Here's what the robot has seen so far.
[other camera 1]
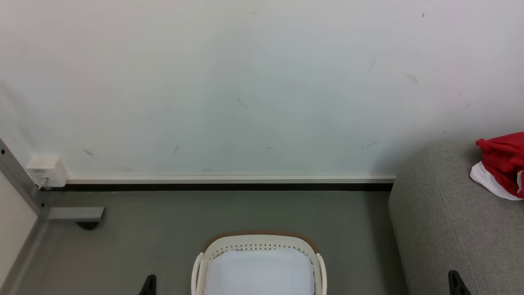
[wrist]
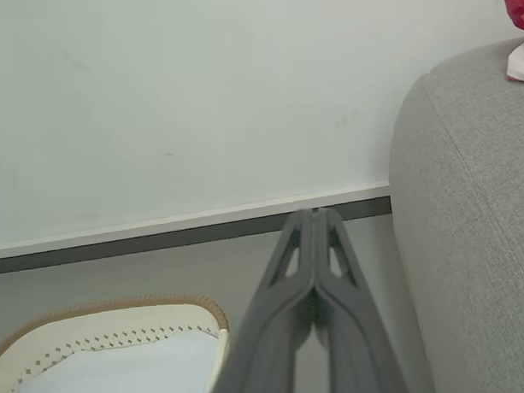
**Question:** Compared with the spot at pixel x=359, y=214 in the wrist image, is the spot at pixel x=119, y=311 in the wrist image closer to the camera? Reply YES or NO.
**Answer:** YES

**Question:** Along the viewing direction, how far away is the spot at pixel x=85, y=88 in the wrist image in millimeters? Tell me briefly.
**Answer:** 649 mm or so.

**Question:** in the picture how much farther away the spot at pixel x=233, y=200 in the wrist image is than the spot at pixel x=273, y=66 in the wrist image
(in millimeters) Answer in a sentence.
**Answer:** The spot at pixel x=233, y=200 in the wrist image is farther by 162 mm.

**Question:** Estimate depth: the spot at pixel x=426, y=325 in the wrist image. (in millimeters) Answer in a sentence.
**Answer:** It's about 362 mm away.

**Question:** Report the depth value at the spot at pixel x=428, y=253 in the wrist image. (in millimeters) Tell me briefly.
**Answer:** Looks like 330 mm.

